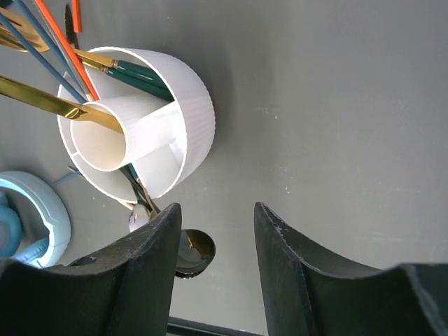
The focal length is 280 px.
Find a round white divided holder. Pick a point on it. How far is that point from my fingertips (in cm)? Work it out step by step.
Where the fingertips would meet: at (217, 207), depth ≈ 14.9 cm
Round white divided holder: at (165, 141), depth ≈ 29.6 cm
Forward = object depth - fingertip depth = 29.6 - 14.9 = 14.7 cm
Right of the fingertips ≈ -5.9 cm
Down from the fingertips ≈ -5.1 cm
Total distance = √(forward² + right² + down²) = √(14.7² + (-5.9)² + (-5.1)²) = 16.6 cm
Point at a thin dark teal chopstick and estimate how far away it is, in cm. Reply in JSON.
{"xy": [77, 96], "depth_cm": 25.7}
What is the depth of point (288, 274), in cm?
7.5
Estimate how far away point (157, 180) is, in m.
0.279
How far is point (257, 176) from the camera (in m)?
0.329
